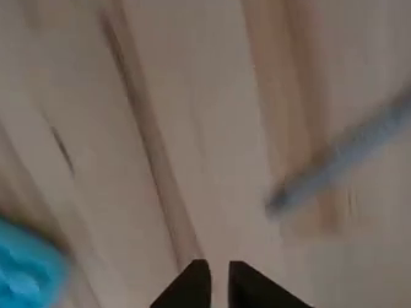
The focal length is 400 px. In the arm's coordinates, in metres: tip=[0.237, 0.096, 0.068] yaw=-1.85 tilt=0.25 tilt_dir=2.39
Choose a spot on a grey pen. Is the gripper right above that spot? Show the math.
Grey pen: pixel (357, 143)
Where the gripper would land: (233, 155)
Offset right in the picture ≈ 0.054 m
Offset up in the picture ≈ 0.007 m
Picture right, in the arm's axes = (cos(yaw), sin(yaw)) = (cos(-1.85), sin(-1.85)) = (-0.276, -0.961)
Picture up, in the arm's axes = (-sin(yaw), cos(yaw)) = (0.961, -0.276)
Move = offset right · picture right + offset up · picture up = 0.054 · (-0.276, -0.961) + 0.007 · (0.961, -0.276) = (-0.008, -0.054) m
Target = tip + move = (0.237, 0.096) + (-0.008, -0.054) = (0.229, 0.042) m
Distance to move = √((-0.008)² + (-0.054)²) = 0.055 m
Lined up (within 0.02 m)? 0.055 ≥ 0.02, so no
